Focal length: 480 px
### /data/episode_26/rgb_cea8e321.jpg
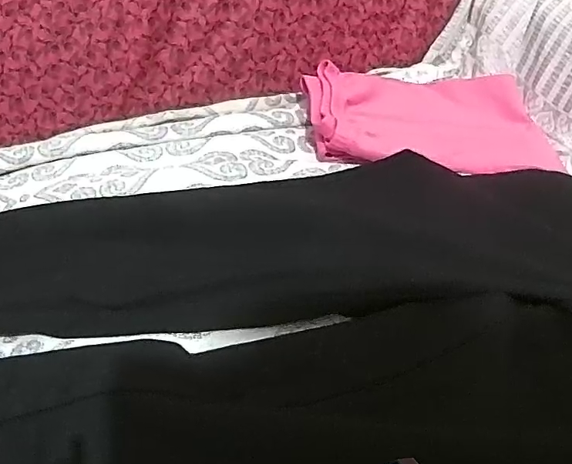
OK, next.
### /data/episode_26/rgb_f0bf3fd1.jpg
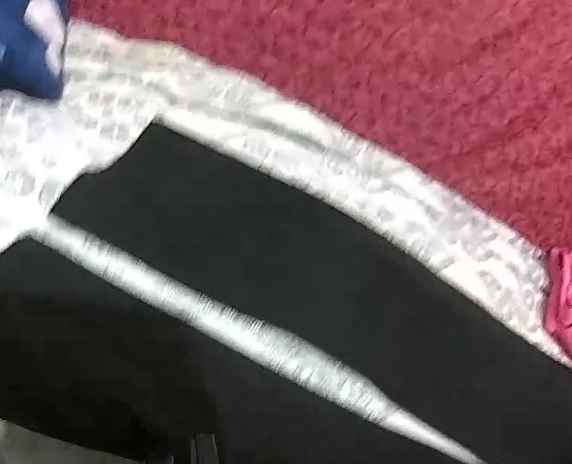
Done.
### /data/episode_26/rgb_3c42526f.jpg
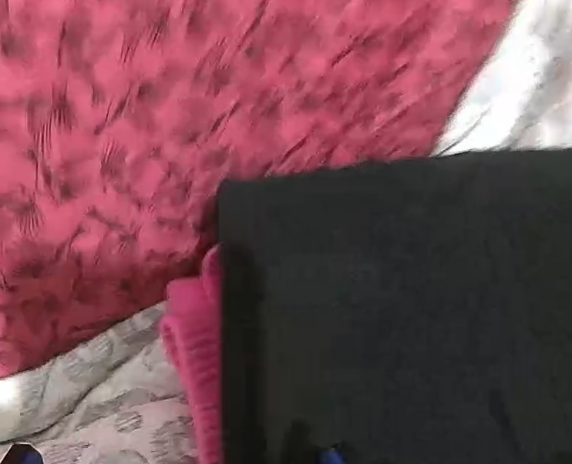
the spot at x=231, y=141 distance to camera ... 15.9 centimetres
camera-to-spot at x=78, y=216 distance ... 13.9 centimetres
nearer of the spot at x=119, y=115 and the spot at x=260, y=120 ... the spot at x=119, y=115
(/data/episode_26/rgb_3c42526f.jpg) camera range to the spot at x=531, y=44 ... 22.8 centimetres
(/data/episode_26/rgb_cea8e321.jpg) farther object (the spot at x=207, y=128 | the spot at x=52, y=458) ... the spot at x=207, y=128
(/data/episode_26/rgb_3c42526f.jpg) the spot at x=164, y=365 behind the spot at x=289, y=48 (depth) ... 3.1 centimetres
